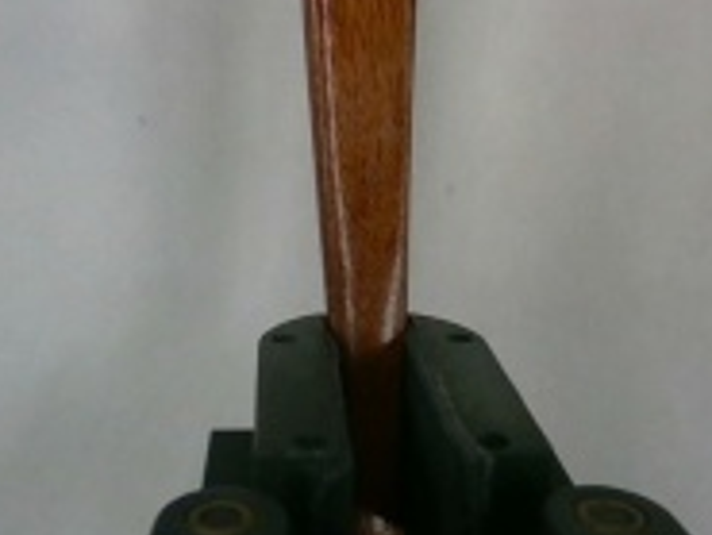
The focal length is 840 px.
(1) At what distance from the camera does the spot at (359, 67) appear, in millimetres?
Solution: 88
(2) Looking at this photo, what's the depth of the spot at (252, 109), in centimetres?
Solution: 13.8
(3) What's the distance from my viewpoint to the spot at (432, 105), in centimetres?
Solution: 14.2
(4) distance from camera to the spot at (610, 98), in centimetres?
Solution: 14.6
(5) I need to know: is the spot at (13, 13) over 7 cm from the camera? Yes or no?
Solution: yes
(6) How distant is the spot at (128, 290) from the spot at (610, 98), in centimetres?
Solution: 8.6
